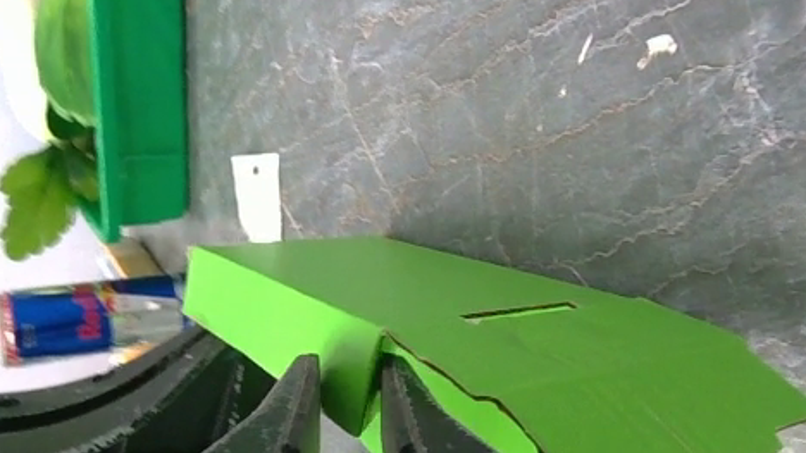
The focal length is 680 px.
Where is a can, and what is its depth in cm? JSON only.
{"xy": [88, 317], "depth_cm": 45.2}
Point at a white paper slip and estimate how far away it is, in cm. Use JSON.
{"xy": [255, 174], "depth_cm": 38.0}
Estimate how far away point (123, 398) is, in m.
0.23
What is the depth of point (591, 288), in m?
0.19
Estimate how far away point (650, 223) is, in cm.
17.2
